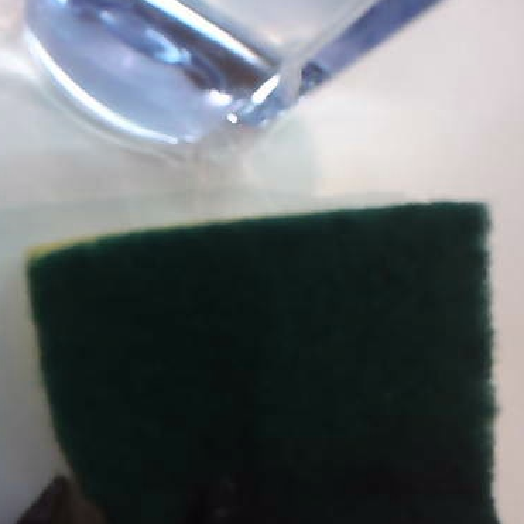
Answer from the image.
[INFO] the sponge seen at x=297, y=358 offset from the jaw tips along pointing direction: 2.5 centimetres
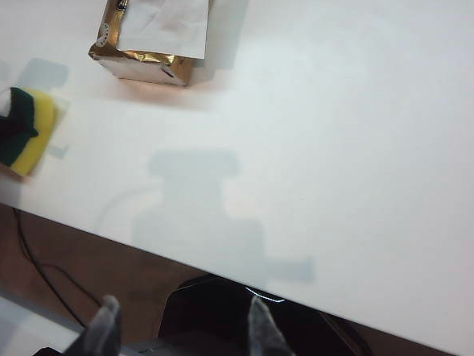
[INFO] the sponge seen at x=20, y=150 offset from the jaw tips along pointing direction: 33.0 centimetres
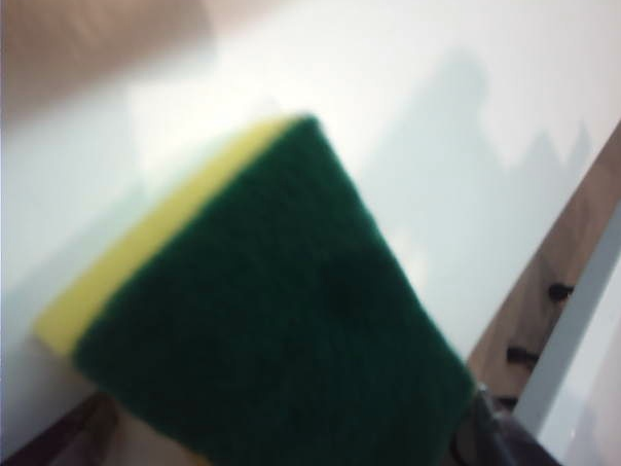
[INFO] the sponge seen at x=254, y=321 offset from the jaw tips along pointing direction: 2.5 centimetres
